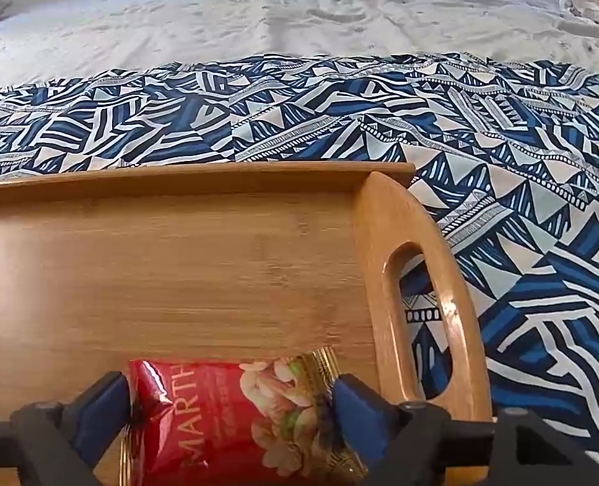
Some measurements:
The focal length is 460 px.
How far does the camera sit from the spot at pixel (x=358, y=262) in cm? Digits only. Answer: 24.3
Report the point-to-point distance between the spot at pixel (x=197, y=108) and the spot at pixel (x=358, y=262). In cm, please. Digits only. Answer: 24.1
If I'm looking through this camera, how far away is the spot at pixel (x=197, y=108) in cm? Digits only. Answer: 40.2
